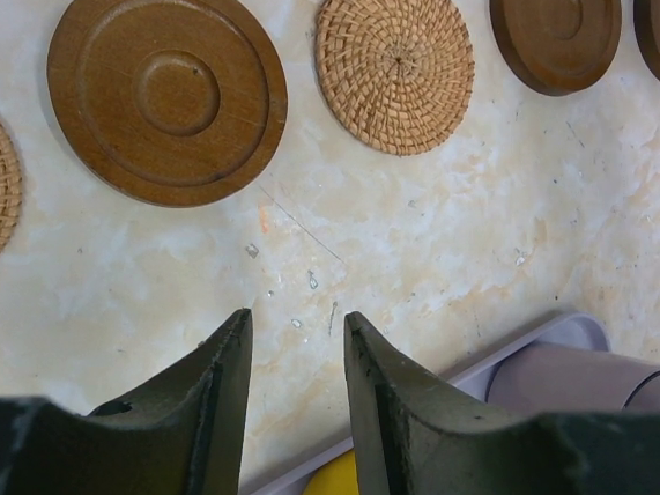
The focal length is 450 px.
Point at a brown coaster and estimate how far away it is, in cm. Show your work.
Position in the image: (168, 90)
Edges: (51, 97), (286, 97)
Size in the image = 286 - 51 = 235 px
Physical size: about 10.8 cm
Depth = focal length * physical size / size in the image = 450 * 10.8 / 235 = 20.7 cm
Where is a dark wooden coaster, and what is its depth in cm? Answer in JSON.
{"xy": [643, 16], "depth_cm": 33.0}
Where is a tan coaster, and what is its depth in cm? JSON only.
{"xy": [394, 50], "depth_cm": 25.8}
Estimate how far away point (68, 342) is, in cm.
20.9
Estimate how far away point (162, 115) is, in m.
0.214
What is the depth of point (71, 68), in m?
0.196
